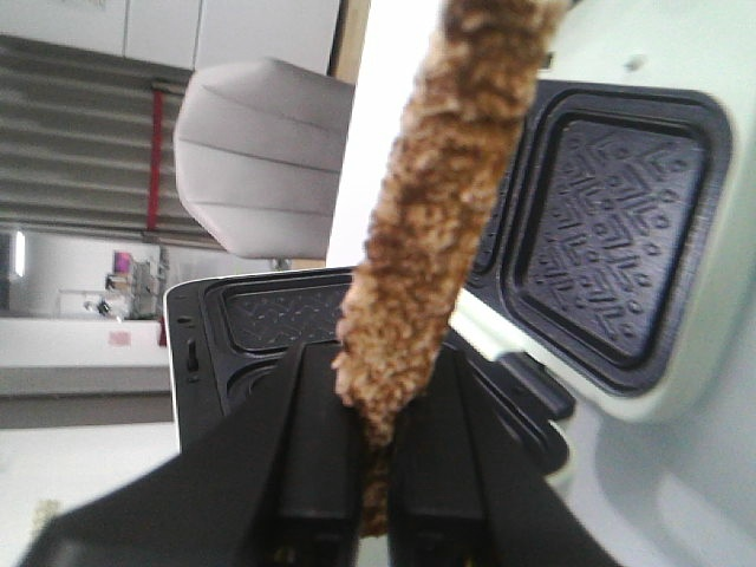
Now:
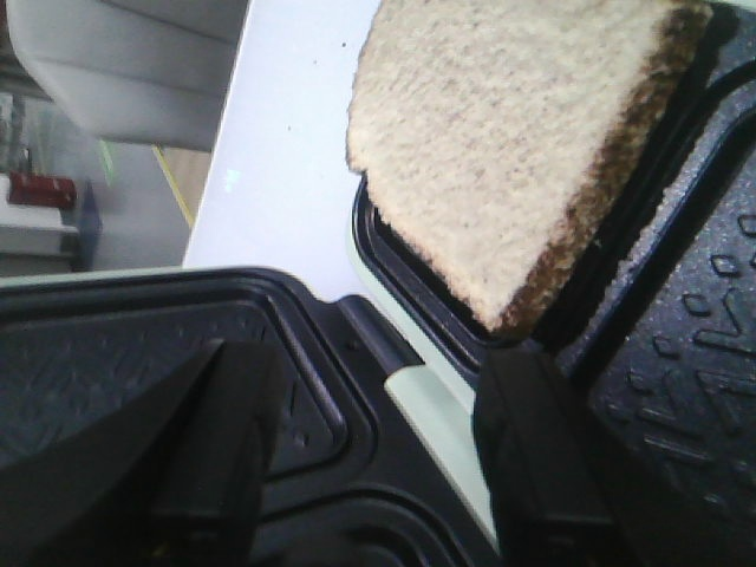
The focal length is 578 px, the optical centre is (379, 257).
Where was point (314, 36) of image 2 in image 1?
[391, 145]
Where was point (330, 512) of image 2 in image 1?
hidden
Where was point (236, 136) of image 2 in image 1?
[346, 223]
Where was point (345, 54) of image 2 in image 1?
hidden
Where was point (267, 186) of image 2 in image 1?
hidden
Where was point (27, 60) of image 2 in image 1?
[190, 205]
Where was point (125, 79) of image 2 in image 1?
[261, 210]
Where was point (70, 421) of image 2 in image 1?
[272, 323]
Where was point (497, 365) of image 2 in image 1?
on the gripper
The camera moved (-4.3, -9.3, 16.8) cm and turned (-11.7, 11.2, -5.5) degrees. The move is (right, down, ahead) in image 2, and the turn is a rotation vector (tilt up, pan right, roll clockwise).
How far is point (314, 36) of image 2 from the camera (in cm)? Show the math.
In image 1: (391, 145)
Lens distortion: small
Corrected for the turn = (391, 145) rotated by (11.7, -11.2, 5.5) degrees = (291, 9)
Disparity in y = 9 - 36 = -27 px
Pixels from centre = 9 - 257 = -248 px
Depth = (focal length * move down - pixels from centre * move ahead) / disparity = (578 * (-9.3) - (-248) * 16.8) / (-27) = (-5375.4 - (-4166.4)) / (-27) = -1209 / (-27) = 44.8 cm
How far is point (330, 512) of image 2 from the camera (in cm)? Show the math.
In image 1: hidden, so can't triangulate
Estimated depth ~ 17.1 cm
